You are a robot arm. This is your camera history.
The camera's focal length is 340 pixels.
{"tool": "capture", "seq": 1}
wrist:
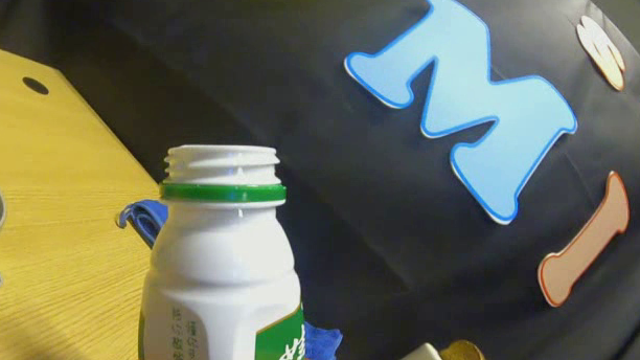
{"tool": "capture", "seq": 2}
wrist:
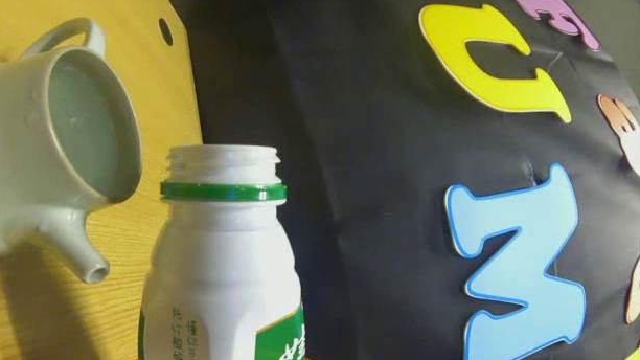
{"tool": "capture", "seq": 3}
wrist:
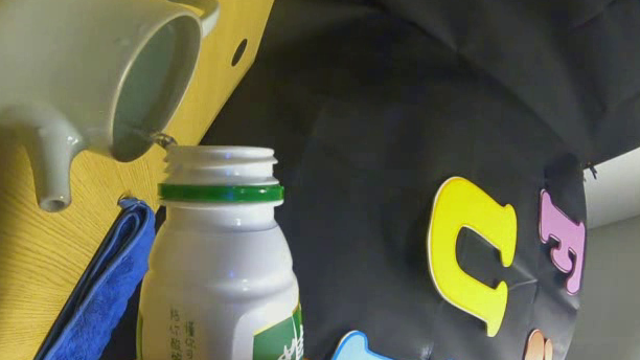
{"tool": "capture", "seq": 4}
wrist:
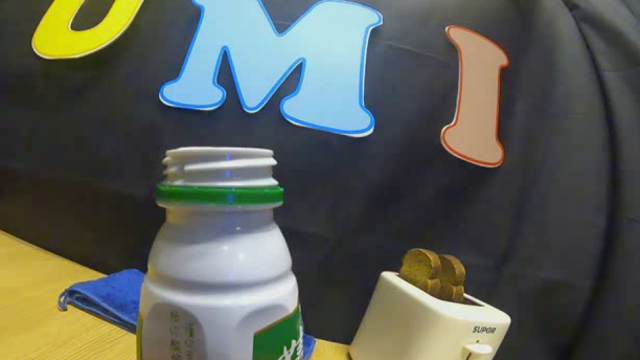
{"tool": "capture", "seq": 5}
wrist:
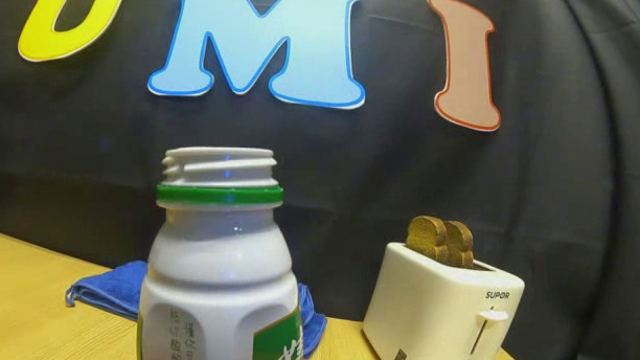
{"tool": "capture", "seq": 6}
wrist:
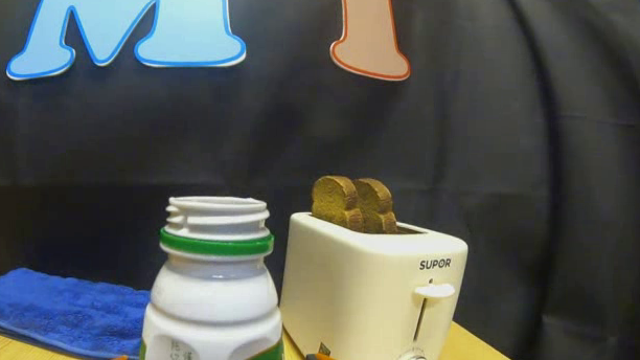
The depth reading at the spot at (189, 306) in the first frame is 2.8 inches.
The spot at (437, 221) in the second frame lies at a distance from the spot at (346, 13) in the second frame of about 17.0 inches.
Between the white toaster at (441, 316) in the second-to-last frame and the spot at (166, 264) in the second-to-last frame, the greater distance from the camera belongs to the white toaster at (441, 316) in the second-to-last frame.
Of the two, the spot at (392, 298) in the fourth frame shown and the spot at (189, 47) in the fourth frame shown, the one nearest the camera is the spot at (392, 298) in the fourth frame shown.
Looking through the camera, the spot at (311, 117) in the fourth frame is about 20.4 inches away.
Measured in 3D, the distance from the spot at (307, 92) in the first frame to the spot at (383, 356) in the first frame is 18.8 inches.
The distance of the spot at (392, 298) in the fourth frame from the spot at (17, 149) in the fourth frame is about 29.3 inches.
